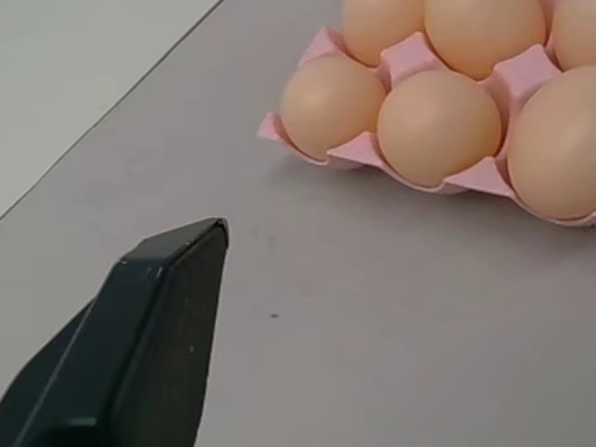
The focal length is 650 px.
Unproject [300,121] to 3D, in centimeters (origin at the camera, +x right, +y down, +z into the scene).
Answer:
(0.1, -3.6, 22.6)

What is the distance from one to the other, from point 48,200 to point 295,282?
0.492ft

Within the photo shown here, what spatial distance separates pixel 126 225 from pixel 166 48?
0.119 meters

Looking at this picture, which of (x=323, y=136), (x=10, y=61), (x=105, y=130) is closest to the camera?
(x=323, y=136)

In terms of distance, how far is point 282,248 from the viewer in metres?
0.241

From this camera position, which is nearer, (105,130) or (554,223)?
(554,223)

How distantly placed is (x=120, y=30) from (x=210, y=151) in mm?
142

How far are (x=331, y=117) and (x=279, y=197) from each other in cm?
4.8

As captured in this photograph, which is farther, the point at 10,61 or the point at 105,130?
the point at 10,61

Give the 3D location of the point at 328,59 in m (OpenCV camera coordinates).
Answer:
(0.011, -0.059, 0.232)

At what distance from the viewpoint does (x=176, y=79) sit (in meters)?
0.333

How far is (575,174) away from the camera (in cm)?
17.5

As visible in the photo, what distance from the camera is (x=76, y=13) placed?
41.8 cm

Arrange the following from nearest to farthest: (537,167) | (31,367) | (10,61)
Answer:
(31,367)
(537,167)
(10,61)

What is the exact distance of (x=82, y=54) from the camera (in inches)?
15.16

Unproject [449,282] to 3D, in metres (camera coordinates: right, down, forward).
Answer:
(0.049, 0.019, 0.206)

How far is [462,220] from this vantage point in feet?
0.716

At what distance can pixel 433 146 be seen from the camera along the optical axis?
0.644ft

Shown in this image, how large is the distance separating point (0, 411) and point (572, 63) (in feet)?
0.634

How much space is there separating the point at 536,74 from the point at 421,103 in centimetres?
4.0

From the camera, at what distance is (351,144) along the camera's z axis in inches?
8.58

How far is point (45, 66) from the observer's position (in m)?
0.395
